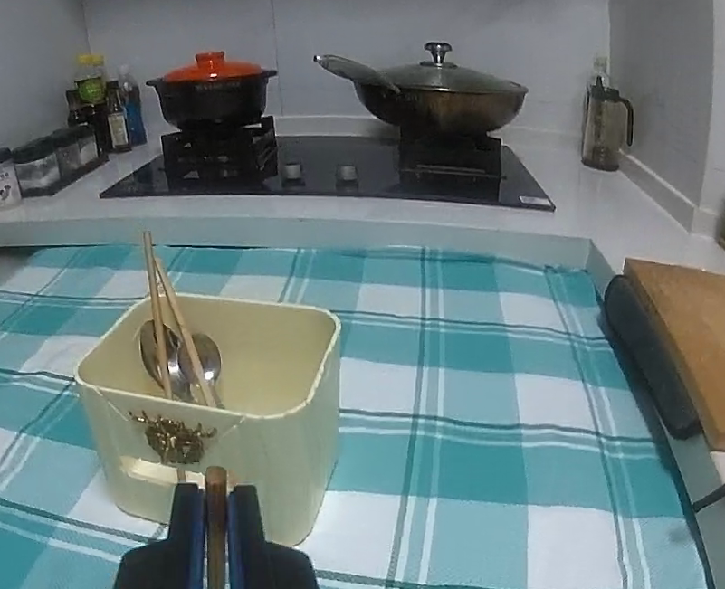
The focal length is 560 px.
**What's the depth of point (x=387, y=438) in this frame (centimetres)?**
It's 45.6 centimetres away.

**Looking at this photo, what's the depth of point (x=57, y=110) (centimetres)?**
I'd estimate 106.8 centimetres.

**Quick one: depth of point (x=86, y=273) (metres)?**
The camera is 0.722 metres from point (x=86, y=273).

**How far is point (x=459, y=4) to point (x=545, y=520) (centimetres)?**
It's about 109.0 centimetres.

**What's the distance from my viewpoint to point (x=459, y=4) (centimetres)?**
Around 111.5 centimetres.

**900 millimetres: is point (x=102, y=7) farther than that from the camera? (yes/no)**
Yes

